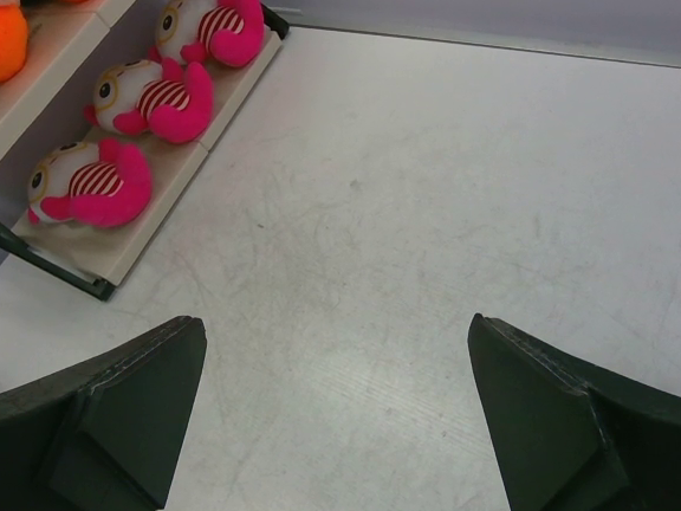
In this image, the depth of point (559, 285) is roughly 44.4 cm.
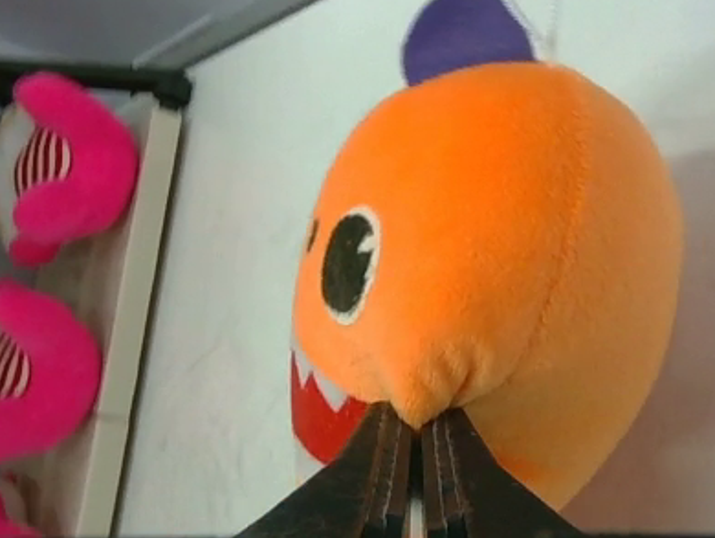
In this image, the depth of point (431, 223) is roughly 12.5 cm.
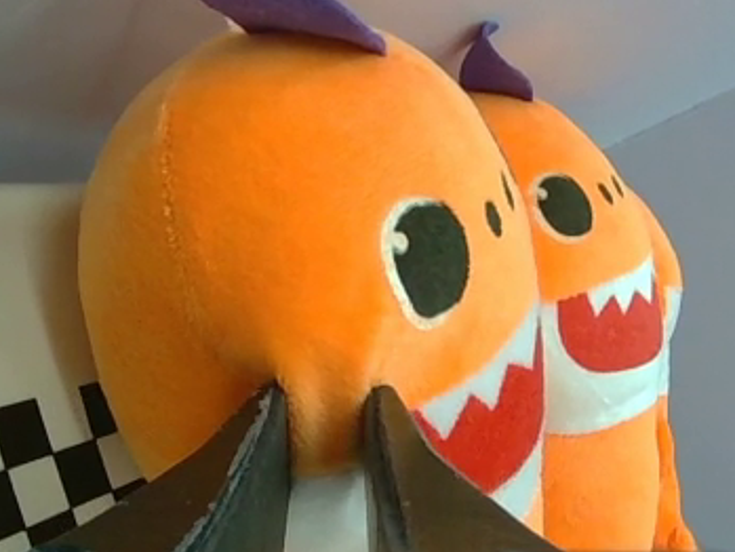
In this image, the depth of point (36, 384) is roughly 17.1 cm.
